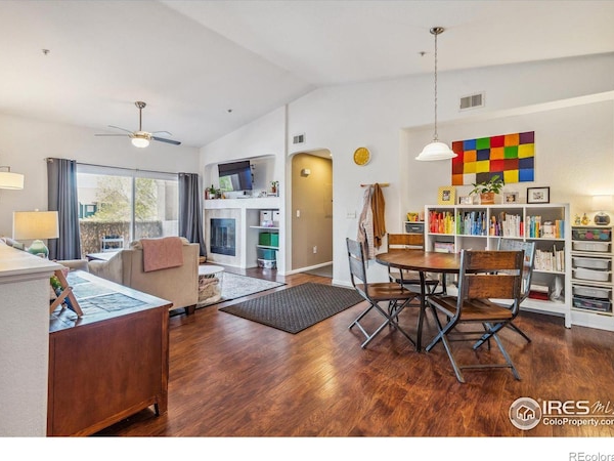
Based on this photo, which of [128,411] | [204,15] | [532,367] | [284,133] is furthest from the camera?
[284,133]

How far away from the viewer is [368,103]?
468cm

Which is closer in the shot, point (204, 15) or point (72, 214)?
point (204, 15)

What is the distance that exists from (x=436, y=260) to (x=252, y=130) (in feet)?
15.5

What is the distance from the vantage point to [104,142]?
5.87 m

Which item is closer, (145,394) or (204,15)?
(145,394)

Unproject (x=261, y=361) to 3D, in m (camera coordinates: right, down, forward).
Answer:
(-0.35, 1.02, 2.44)

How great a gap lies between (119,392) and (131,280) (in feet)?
5.47

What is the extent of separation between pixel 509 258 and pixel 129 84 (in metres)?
4.90

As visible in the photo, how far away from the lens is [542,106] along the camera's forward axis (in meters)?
3.46

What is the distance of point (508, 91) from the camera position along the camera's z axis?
358cm

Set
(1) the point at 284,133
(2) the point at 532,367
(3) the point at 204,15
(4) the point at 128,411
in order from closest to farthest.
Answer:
1. (4) the point at 128,411
2. (2) the point at 532,367
3. (3) the point at 204,15
4. (1) the point at 284,133

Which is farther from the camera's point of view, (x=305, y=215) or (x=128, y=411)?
(x=305, y=215)

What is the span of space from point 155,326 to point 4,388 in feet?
2.20

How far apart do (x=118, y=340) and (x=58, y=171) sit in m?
5.05

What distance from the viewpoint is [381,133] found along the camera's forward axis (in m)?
4.59

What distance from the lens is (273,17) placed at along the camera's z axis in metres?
3.11

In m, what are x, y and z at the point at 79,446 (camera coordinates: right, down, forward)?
(-0.75, 0.71, 1.04)

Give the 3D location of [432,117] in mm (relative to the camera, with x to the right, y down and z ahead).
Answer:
(1650, -1486, 4117)

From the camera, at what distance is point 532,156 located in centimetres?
370

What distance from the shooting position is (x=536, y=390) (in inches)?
79.4

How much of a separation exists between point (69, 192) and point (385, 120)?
531 cm

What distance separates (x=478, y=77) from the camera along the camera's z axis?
3.76 m
